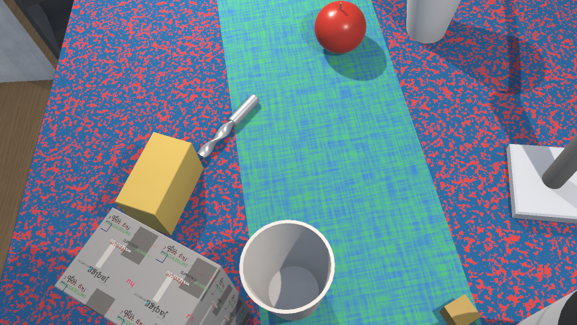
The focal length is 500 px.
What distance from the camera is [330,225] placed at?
0.52 m

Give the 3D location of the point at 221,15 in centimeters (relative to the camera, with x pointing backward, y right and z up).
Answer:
(-67.6, -9.1, 19.9)

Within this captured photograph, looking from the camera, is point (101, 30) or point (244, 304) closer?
point (244, 304)

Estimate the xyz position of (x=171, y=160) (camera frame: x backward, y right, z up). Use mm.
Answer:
(-507, -119, 2)

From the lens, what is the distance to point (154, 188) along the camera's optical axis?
19.42 inches

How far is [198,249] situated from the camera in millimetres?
522

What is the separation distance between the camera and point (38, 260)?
52.8 centimetres

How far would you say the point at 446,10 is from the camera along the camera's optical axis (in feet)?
1.87

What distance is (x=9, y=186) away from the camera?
1637mm

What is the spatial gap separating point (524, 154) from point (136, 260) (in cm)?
40.7

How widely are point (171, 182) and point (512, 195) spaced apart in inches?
13.75

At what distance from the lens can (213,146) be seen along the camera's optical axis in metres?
0.57

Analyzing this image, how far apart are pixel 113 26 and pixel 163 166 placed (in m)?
0.28

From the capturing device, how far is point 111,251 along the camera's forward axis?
1.168 ft

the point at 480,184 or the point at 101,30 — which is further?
the point at 101,30

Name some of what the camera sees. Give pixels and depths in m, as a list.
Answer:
- box (151, 281): 0.343 m
- block (460, 313): 0.450 m

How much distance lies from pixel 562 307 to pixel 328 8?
0.41 metres

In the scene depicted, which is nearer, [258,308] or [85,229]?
[258,308]
